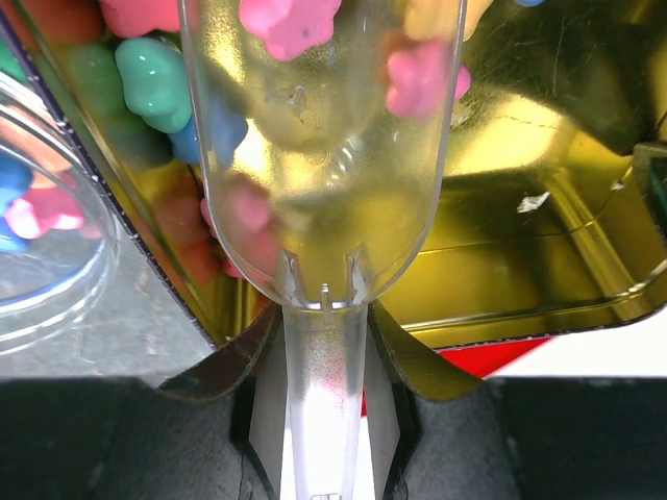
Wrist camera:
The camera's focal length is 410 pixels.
the spot at (524, 267) observed depth:
17.8 centimeters.
the spot at (293, 121) distance from viewpoint:
8.7 centimeters.
camera-nearest of the spot at (282, 328) and the spot at (587, 272):
The spot at (282, 328).
the spot at (631, 175) depth:
15.8 centimeters.
3D distance between the spot at (293, 121) and the spot at (631, 175):
14.5 centimeters.
